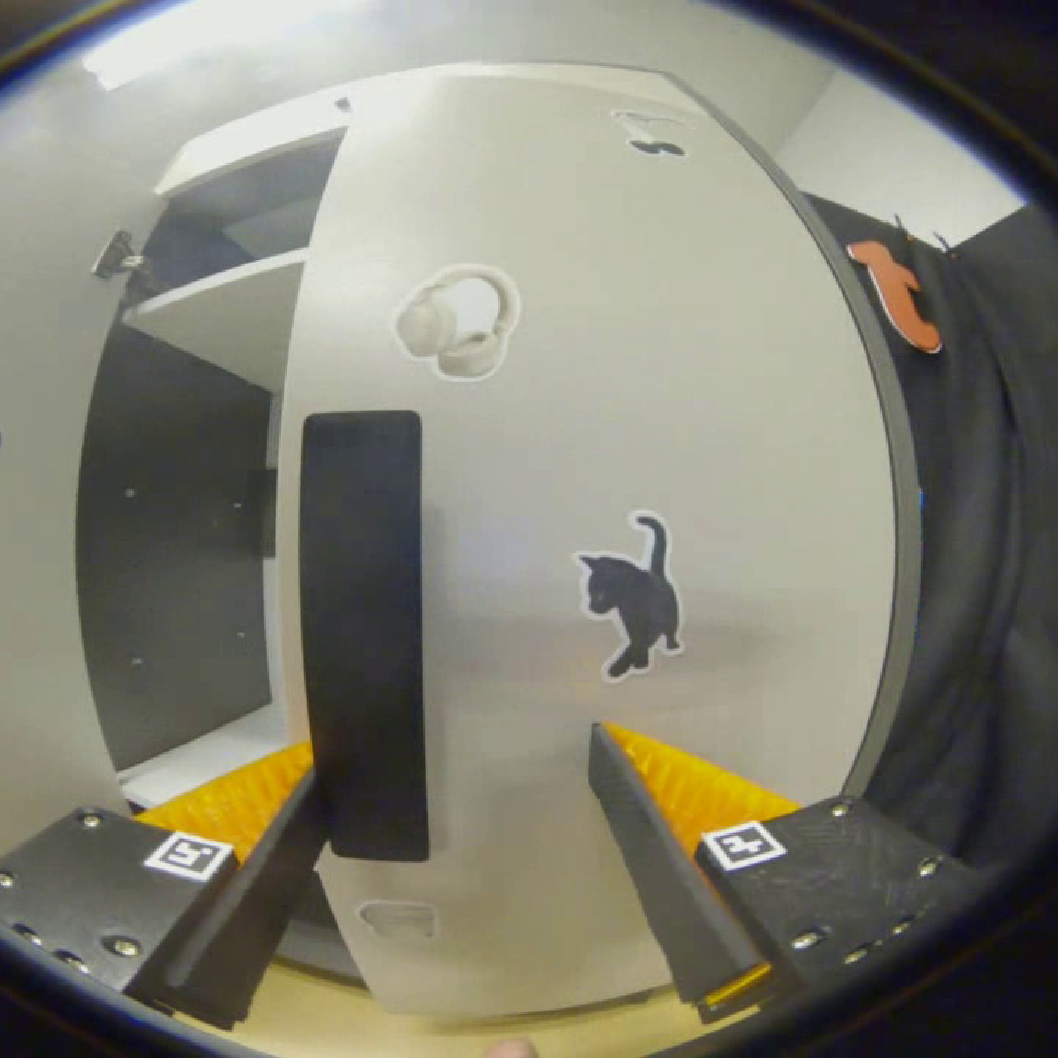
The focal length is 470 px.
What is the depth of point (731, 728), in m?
0.145
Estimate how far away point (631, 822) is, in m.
0.097
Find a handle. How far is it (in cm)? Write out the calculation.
Location: (363, 632)
Edges: (304, 638), (422, 636)
Size in pixels = √((422 - 304)² + (638 - 636)²) = 118 px
True size ≈ 3.2 cm
Depth = focal length × true size / size in pixels = 470 × 3.2 / 118 = 12.7 cm
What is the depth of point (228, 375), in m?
0.447
